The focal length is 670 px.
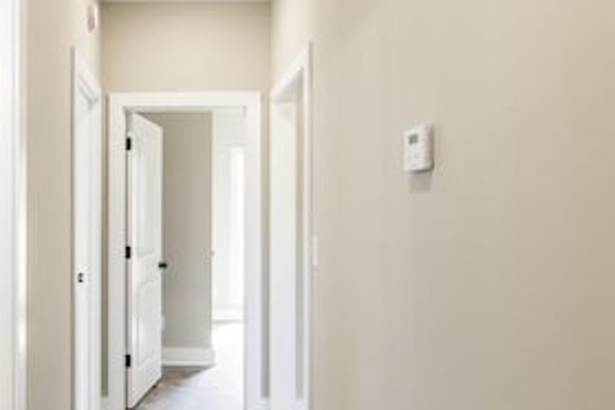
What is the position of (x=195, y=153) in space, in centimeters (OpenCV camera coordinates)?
(-98, -45, 564)

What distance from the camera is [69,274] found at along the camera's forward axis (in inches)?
105

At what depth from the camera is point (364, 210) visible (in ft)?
7.04

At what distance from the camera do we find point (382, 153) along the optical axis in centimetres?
197

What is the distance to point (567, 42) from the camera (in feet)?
3.59

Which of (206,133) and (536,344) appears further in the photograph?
(206,133)

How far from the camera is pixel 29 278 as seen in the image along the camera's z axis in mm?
2004

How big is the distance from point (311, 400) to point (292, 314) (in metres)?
1.02

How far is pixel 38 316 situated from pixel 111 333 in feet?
6.24

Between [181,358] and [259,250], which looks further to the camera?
[181,358]

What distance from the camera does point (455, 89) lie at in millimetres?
1494

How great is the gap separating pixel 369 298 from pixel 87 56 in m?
2.03

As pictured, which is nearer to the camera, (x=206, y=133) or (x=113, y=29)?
(x=113, y=29)

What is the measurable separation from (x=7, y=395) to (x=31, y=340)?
294 millimetres

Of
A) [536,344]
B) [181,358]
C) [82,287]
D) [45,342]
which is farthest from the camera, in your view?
[181,358]

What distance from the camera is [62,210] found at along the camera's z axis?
2528 mm

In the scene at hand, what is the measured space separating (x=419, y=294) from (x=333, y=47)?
1182mm

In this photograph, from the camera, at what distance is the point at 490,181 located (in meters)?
1.34

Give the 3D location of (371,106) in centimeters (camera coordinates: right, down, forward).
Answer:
(18, -30, 207)

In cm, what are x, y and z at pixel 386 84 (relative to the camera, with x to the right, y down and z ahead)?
(21, -34, 193)

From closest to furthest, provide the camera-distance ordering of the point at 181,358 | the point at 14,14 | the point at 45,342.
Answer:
the point at 14,14
the point at 45,342
the point at 181,358

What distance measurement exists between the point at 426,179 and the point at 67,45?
1.77 metres

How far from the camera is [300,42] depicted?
3.20 metres
